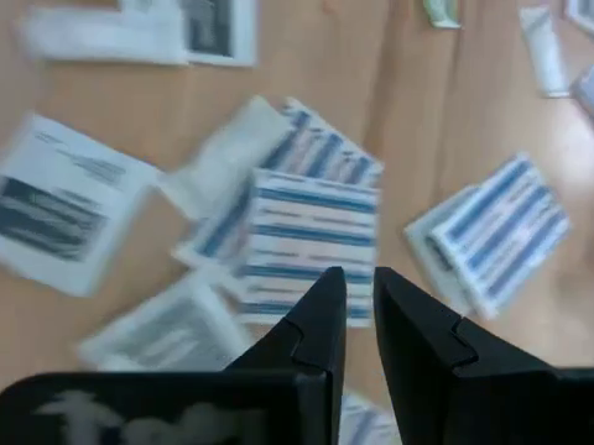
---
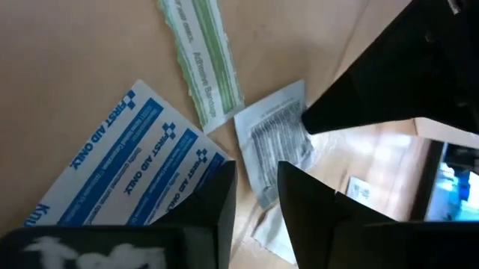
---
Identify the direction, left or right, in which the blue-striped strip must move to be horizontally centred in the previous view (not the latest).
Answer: Left.
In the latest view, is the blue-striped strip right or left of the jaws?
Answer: Left.
